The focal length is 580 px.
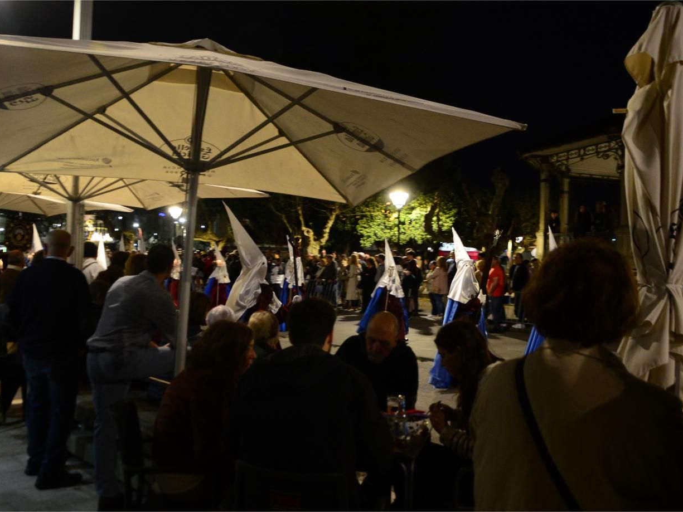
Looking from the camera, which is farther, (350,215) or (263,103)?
(350,215)

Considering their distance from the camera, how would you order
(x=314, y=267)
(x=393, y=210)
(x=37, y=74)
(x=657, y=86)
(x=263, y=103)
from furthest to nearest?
1. (x=393, y=210)
2. (x=314, y=267)
3. (x=263, y=103)
4. (x=37, y=74)
5. (x=657, y=86)

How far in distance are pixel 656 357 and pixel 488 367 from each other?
0.91 m

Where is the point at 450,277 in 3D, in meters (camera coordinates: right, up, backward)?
(3.08, -0.60, -16.26)

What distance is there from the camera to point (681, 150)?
10.5 feet

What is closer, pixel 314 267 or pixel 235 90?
pixel 235 90

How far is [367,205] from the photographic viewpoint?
30.3m

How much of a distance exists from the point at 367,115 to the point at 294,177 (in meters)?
2.22

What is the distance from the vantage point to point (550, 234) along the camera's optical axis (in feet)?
29.6

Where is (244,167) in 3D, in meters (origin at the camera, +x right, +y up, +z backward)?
(-1.07, 0.97, -6.41)

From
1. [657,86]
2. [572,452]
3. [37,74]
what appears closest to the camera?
[572,452]

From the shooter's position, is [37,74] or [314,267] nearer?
[37,74]

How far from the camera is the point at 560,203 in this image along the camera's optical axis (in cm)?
2240

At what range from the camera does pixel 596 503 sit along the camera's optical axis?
1.52 meters

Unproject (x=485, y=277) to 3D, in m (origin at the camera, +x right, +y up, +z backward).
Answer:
(1.73, -0.26, -6.96)

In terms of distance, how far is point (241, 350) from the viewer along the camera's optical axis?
3343 mm

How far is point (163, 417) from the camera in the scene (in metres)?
3.14

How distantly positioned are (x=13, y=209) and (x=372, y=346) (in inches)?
472

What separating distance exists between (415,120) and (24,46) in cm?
245

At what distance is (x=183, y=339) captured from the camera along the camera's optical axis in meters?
4.30

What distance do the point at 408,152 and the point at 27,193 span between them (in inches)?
279

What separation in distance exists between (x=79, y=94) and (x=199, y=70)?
1.11 m

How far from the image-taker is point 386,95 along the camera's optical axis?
3.61 meters
